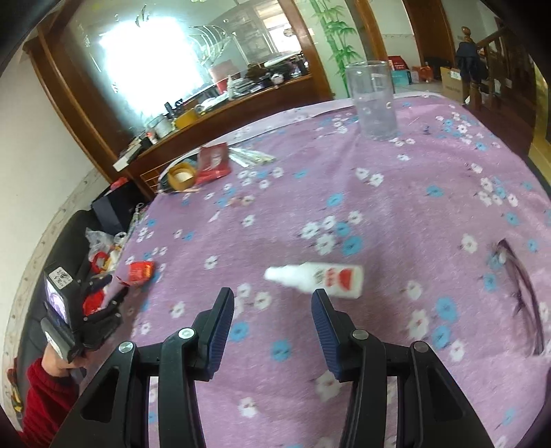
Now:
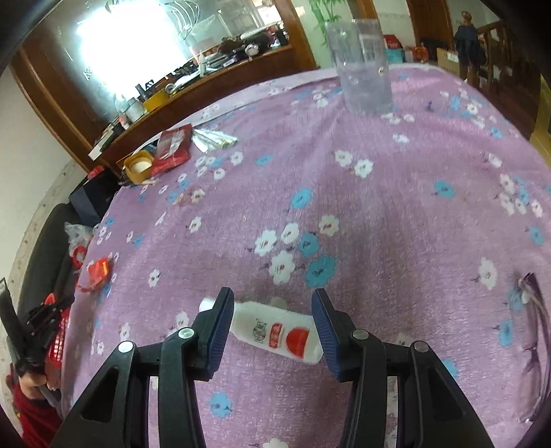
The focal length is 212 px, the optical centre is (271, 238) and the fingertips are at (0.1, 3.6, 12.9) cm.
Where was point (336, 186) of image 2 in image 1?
[359, 192]
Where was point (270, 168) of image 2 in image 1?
[307, 180]
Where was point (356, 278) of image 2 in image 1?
[376, 248]
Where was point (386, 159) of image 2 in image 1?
[393, 172]
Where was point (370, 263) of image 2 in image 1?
[384, 238]
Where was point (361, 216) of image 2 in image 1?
[377, 210]
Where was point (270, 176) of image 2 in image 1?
[308, 185]
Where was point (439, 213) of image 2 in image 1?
[431, 206]
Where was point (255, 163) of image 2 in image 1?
[294, 176]
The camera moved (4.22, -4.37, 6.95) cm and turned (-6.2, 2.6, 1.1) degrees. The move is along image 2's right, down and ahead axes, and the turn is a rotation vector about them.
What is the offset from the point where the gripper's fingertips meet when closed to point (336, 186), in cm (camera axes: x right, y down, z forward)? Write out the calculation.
Match in image 1: (359, 192)
Lens distortion: too large to triangulate
Estimated depth ≈ 19.8 cm
Right of the camera ≈ 6.4 cm
Down from the camera ≈ -5.1 cm
From the fingertips = (right, down, depth) - fingertips = (6.4, -5.1, 19.8) - (0.1, 3.6, 12.9) = (6.3, -8.7, 6.9) cm
Between the fingers? no
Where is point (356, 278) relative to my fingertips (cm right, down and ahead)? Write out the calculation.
Match in image 1: (376, 248)
Lens distortion: small
Without the rotation = (376, 248) rotated by (6.2, -2.6, -1.1) degrees = (364, 223)
Shift in y = 223 - 278 = -55 px
Pixels from centre = 223 - 238 = -15 px
Depth = (focal length × move down - pixels from centre × move ahead) / shift = (212 × (-4.37) - (-15) × 6.95) / (-55) = (-926.44 - (-104.25)) / (-55) = -822.19 / (-55) = 14.9 cm
Right of the camera ≈ 6.4 cm
Down from the camera ≈ 3.0 cm
From the fingertips = (right, down, depth) - fingertips = (6.4, 3.0, 14.9) - (0.1, 3.6, 12.9) = (6.3, -0.6, 2.0) cm
Between the fingers? no
